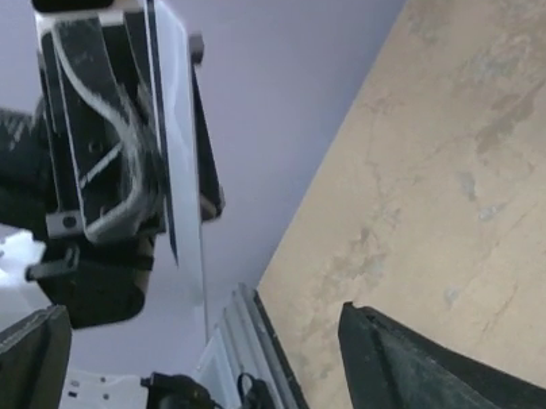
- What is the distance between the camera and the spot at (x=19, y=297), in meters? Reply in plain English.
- The depth of the spot at (x=19, y=297) is 0.373 meters.
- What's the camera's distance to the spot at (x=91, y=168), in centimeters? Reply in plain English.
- The distance between the lens and the spot at (x=91, y=168) is 24.5 centimeters.
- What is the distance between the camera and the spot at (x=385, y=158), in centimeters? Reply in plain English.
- The spot at (x=385, y=158) is at a depth of 63.5 centimeters.
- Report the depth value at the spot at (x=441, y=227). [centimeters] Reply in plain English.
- The estimated depth of the spot at (x=441, y=227) from the camera is 51.0 centimeters.
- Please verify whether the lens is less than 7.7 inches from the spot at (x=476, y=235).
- No
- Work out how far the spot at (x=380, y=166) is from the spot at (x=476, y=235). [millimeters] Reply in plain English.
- Between the spot at (x=380, y=166) and the spot at (x=476, y=235), the distance is 188 millimeters.
